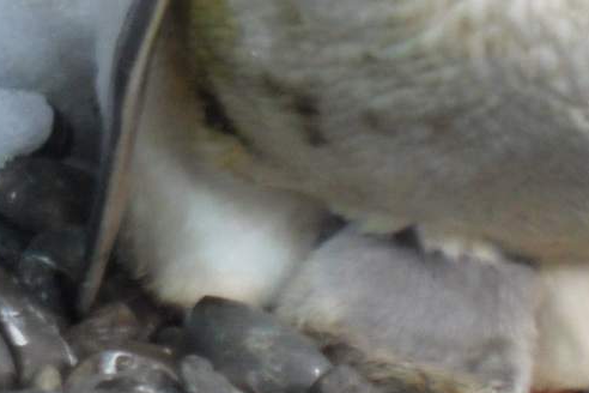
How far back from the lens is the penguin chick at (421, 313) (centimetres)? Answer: 119.5
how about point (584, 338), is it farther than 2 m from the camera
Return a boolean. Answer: false
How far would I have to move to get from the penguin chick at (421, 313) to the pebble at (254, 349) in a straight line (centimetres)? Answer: 8.8
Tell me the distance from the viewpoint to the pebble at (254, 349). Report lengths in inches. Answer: 45.1
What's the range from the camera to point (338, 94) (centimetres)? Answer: 112.1
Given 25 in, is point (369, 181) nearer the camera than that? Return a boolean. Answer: false
